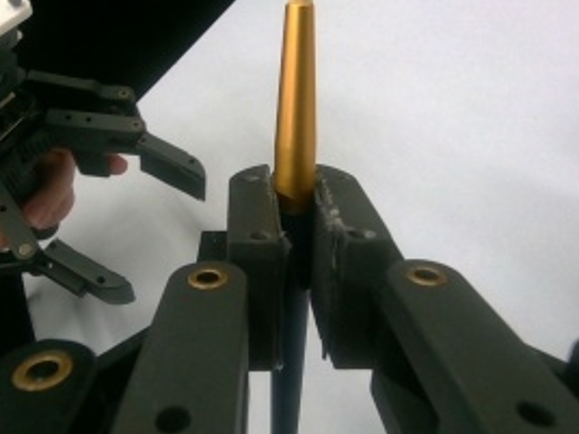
Could you check if the point at <463, 299> is closer to the camera than 4.4 cm? Return a boolean.
False
Range to the pen @ <294, 100>, in cm?
Estimated at 10.1 cm.
Estimate the distance between the camera and the point at <9, 318>. Report lengths in cm.
Somewhere near 36.1 cm.
Looking at this photo, what's the depth of the point at <273, 242>, in cm?
8.1 cm, roughly.
